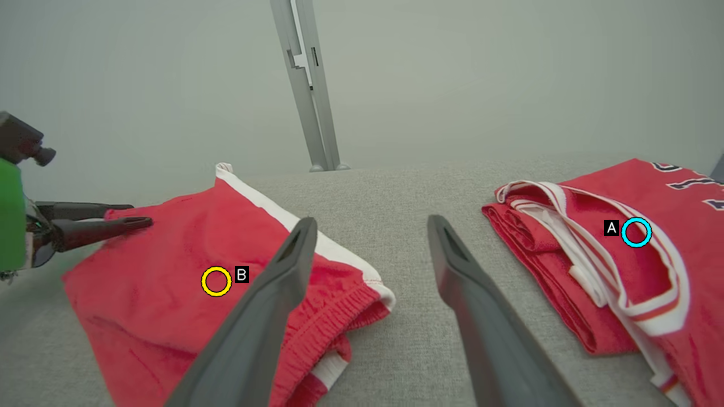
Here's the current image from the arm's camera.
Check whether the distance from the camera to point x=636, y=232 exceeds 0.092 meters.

yep

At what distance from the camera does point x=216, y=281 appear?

0.194 meters

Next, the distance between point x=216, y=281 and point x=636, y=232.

0.293 meters

